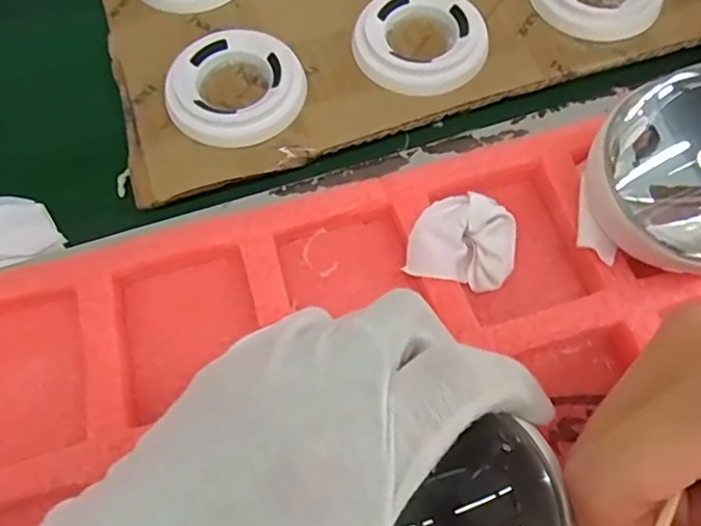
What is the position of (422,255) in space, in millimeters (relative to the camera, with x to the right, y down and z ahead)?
(30, -3, 243)

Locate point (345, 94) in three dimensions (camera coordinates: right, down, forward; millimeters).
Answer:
(-2, -89, 307)

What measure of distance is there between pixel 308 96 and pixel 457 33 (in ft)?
0.288

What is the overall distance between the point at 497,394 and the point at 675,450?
0.043 metres

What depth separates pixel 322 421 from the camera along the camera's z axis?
0.144 metres

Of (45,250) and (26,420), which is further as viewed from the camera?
(45,250)

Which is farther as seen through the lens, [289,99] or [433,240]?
[289,99]

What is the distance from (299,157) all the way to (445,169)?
78 mm

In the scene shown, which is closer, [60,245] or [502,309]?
[502,309]

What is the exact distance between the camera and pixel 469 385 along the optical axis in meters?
0.153

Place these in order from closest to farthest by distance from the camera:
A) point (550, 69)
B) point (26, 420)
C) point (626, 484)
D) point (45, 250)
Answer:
point (626, 484) < point (26, 420) < point (45, 250) < point (550, 69)

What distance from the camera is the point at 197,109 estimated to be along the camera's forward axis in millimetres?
290

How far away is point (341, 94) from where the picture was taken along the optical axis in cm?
30.7

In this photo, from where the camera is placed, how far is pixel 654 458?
0.140 meters

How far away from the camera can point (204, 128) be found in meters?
0.291

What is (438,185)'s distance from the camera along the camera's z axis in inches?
10.17

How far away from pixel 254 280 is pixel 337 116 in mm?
108

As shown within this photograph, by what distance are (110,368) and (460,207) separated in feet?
0.509

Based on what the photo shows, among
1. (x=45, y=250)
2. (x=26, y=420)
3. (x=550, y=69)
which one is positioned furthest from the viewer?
(x=550, y=69)

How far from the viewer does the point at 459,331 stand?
0.751 feet

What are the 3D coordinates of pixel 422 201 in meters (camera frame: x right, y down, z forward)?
(0.032, -0.027, 0.255)

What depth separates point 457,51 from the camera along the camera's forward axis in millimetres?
304

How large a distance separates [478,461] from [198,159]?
0.202m
